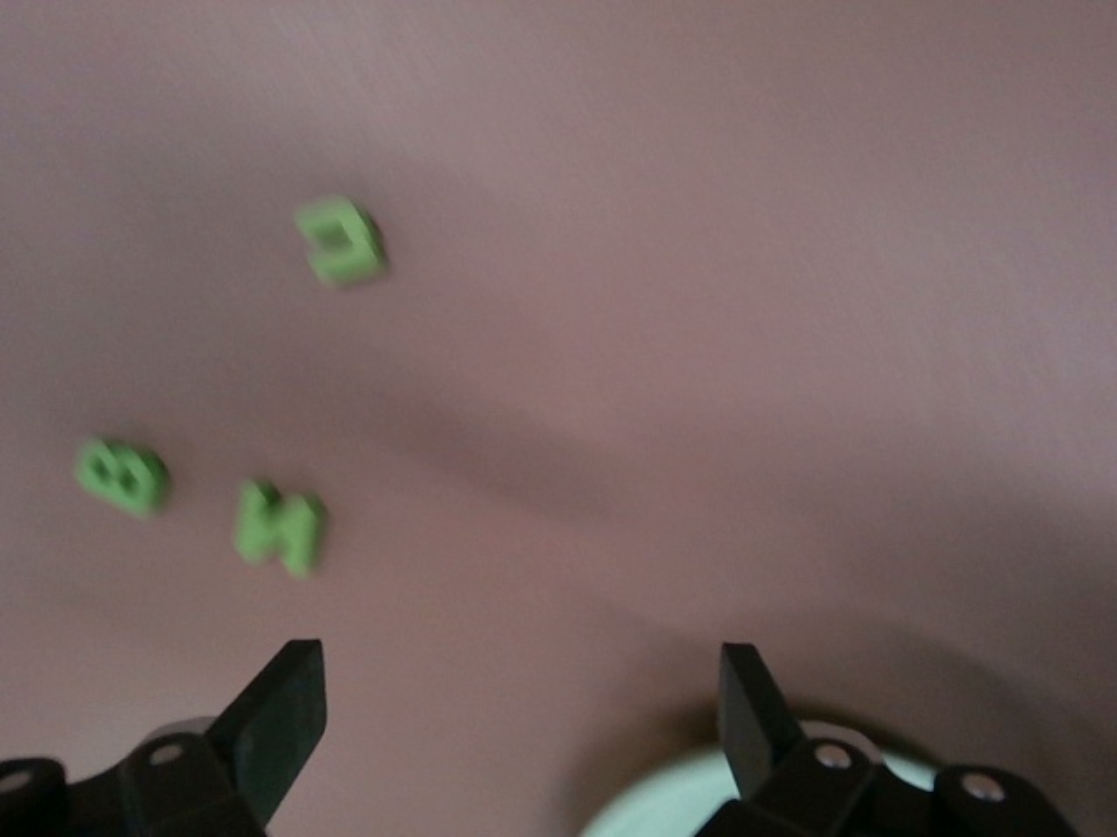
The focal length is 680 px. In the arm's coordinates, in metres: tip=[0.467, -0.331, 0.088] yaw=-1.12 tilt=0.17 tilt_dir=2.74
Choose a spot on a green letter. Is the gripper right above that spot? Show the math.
Green letter: at (273, 523)
Going straight down, the gripper lands at: (570, 538)
Offset right in the picture ≈ -0.118 m
Offset up in the picture ≈ 0.004 m
Picture right, in the arm's axes = (cos(yaw), sin(yaw)) = (cos(-1.12), sin(-1.12)) = (0.436, -0.900)
Picture up, in the arm's axes = (-sin(yaw), cos(yaw)) = (0.900, 0.436)
Move = offset right · picture right + offset up · picture up = -0.118 · (0.436, -0.900) + 0.004 · (0.900, 0.436) = (-0.048, 0.108) m
Goal = tip + move = (0.467, -0.331) + (-0.048, 0.108) = (0.419, -0.223) m
Distance to move = √((-0.048)² + 0.108²) = 0.118 m
Lined up (within 0.02 m)? 0.118 ≥ 0.02, so no
